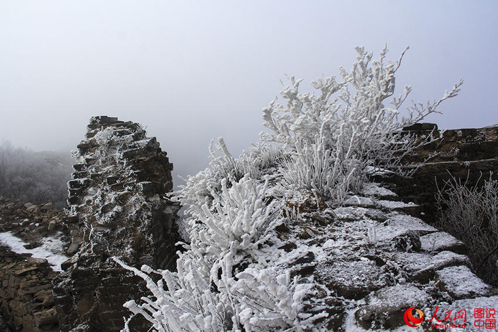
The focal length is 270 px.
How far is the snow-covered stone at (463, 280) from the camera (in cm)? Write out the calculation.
Opposite edges: (436, 271), (492, 292)
Actual size ≈ 29.4 cm
Apparent size = √((492 − 436)² + (292 − 271)²) = 60 px
Depth = focal length × actual size / apparent size = 270 × 29.4 / 60 = 132.3 cm
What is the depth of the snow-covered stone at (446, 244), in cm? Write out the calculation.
Opposite edges: (421, 242), (464, 244)
Actual size ≈ 29.3 cm
Apparent size = √((464 − 421)² + (244 − 242)²) = 43 px
Depth = focal length × actual size / apparent size = 270 × 29.3 / 43 = 184.0 cm
